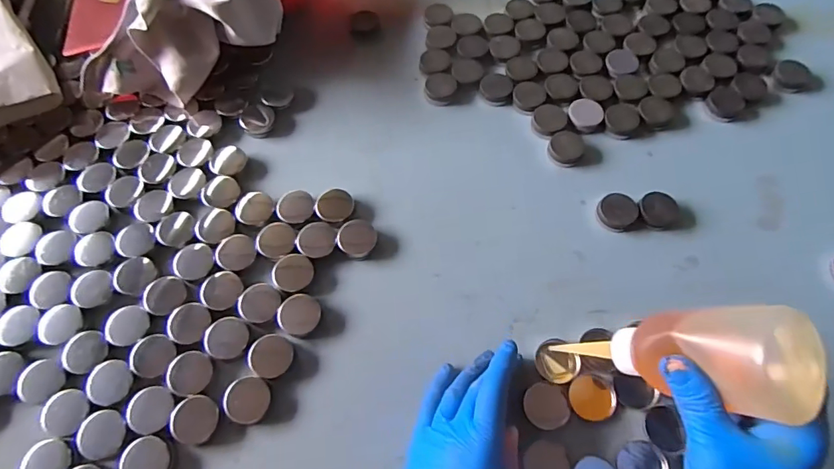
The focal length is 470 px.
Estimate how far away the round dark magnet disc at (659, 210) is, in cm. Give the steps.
Edges: (639, 210), (679, 210)
Physical size ≈ 3.5 cm
Size in pixels = 679 - 639 = 40 px
Depth = focal length * physical size / size in pixels = 470 * 3.5 / 40 = 41.1 cm
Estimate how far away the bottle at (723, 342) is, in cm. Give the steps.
Edges: (547, 347), (823, 402)
Physical size ≈ 16.1 cm
Size in pixels = sqrt((823 - 547)^2 + (402 - 347)^2) = 281 px
Depth = focal length * physical size / size in pixels = 470 * 16.1 / 281 = 26.9 cm
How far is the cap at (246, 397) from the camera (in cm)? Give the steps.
Edges: (246, 376), (246, 425)
Physical size ≈ 3.7 cm
Size in pixels = 425 - 376 = 49 px
Depth = focal length * physical size / size in pixels = 470 * 3.7 / 49 = 35.5 cm
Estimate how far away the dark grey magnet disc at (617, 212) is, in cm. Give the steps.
Edges: (602, 198), (631, 224)
Physical size ≈ 3.5 cm
Size in pixels = sqrt((631 - 602)^2 + (224 - 198)^2) = 39 px
Depth = focal length * physical size / size in pixels = 470 * 3.5 / 39 = 42.2 cm
